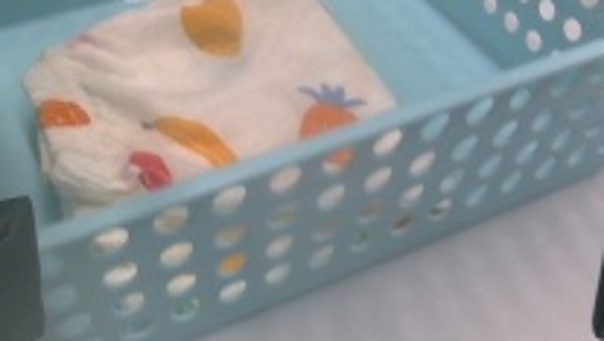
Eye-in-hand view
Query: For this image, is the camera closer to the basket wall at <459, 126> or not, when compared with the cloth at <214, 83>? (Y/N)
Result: Y
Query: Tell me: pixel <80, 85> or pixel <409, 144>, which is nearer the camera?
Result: pixel <409, 144>
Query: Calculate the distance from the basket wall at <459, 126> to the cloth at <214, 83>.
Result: around 116 mm
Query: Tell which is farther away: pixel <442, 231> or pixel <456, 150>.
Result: pixel <442, 231>
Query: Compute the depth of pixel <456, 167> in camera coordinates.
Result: around 197 mm
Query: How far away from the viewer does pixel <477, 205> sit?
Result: around 226 mm
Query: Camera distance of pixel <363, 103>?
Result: around 251 mm
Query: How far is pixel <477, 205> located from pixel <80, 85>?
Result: around 152 mm
